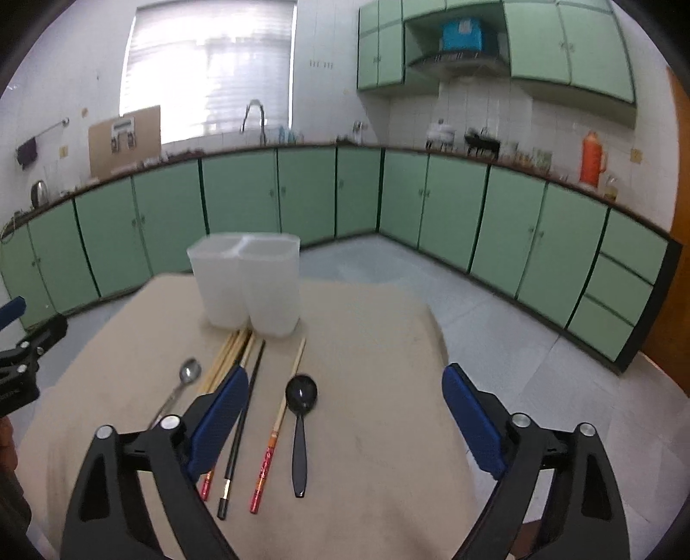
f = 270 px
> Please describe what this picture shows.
Robot gripper arms are positioned over a beige table holding chopsticks, spoons and a translucent white container, in a kitchen with green cabinets.
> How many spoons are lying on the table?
Two
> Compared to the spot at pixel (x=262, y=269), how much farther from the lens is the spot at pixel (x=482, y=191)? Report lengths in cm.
Around 102.3 centimetres.
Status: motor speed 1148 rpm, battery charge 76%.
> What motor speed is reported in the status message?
1148 rpm
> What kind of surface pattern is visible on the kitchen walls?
White square tiles
